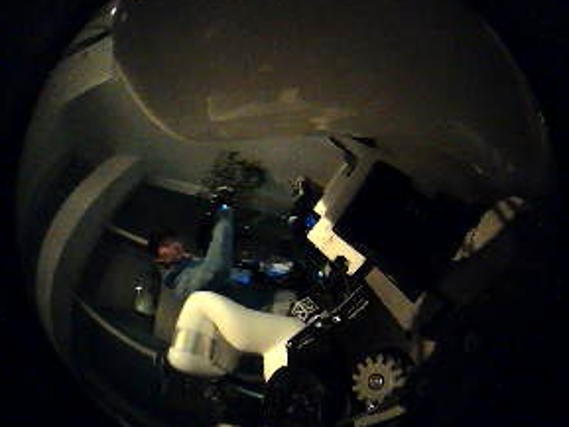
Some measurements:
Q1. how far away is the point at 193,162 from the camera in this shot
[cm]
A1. Depth: 198.4 centimetres.

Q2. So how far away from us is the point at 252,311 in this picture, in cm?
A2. Close to 24.9 centimetres.

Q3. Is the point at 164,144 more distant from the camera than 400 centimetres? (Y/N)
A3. N

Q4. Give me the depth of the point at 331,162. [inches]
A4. Its depth is about 74.6 inches.

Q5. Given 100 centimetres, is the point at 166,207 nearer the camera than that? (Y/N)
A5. N

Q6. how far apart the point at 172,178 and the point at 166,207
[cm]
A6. About 55.9 centimetres.

